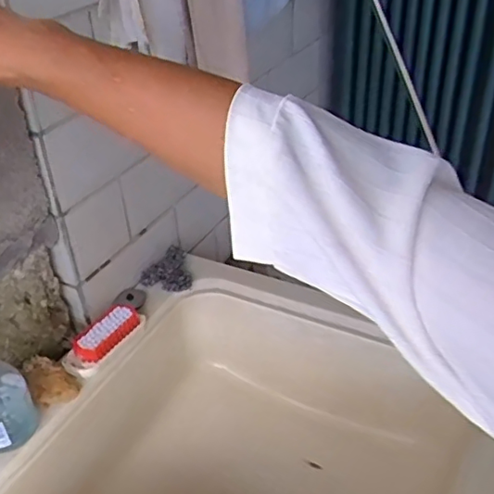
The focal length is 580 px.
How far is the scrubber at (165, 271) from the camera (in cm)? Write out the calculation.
Opposite edges: (139, 279), (193, 278)
Physical size ≈ 9.1 cm
Apparent size = √((193 - 139)² + (279 - 278)²) = 54 px
Distance = focal length × physical size / apparent size = 580 × 9.1 / 54 = 97.7 cm
